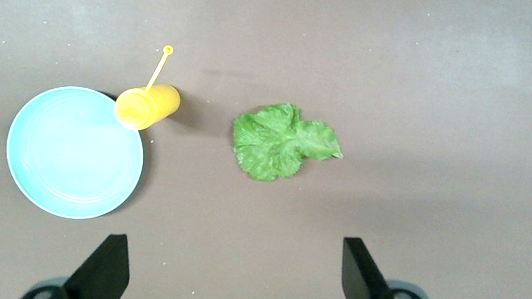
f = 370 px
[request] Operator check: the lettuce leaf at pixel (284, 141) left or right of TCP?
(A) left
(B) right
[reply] (B) right
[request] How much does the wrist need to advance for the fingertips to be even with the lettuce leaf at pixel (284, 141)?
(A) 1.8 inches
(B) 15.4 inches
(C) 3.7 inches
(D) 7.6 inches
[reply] (B) 15.4 inches
